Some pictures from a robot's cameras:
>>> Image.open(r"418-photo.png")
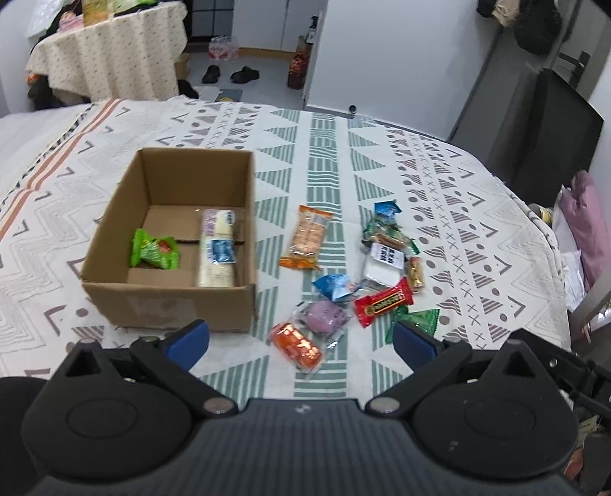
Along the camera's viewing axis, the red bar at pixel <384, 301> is 12.3 in out.
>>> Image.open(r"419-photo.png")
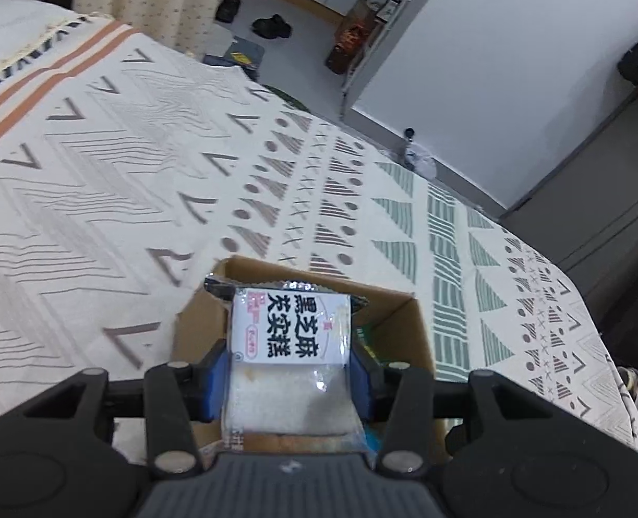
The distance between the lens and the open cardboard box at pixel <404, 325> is 11.5 in.
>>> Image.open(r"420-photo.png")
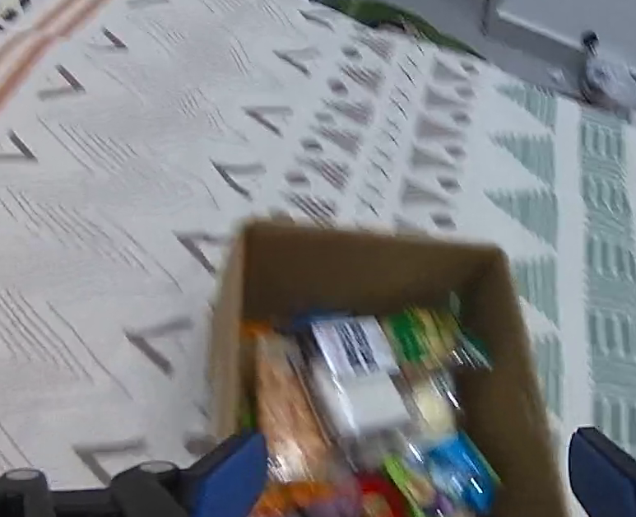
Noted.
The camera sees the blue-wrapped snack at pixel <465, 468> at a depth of 11.7 in.
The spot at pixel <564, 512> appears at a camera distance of 10.0 in.
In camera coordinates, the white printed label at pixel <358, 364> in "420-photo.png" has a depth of 12.1 in.
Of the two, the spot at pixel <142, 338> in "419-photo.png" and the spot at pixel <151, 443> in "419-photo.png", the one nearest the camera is the spot at pixel <151, 443> in "419-photo.png".
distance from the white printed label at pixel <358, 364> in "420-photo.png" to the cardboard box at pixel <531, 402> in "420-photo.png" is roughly 3.6 in
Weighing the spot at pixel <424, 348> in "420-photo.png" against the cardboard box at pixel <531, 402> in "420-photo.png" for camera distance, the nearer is the cardboard box at pixel <531, 402> in "420-photo.png".
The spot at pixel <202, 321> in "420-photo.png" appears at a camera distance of 15.4 in.
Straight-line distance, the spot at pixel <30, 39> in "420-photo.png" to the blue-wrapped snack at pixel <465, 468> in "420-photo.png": 21.6 in.
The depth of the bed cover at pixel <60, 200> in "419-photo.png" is 11.5 in.
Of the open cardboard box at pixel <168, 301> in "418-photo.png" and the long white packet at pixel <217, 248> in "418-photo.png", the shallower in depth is the open cardboard box.
